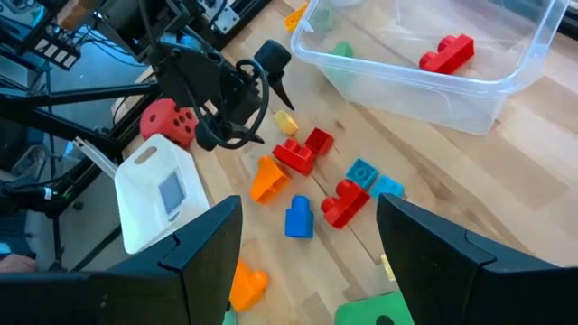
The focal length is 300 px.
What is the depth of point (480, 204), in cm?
34.4
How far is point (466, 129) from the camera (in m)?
0.372
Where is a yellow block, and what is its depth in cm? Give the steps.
Pixel: (287, 125)
Edge pixels: (278, 111), (293, 134)
Span in pixels = sqrt((293 - 278)^2 + (134 - 111)^2) = 27 px
Real span: about 4.6 cm
Depth = focal length * real span / span in pixels = 300 * 4.6 / 27 = 51.1 cm
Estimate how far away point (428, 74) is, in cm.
27.6
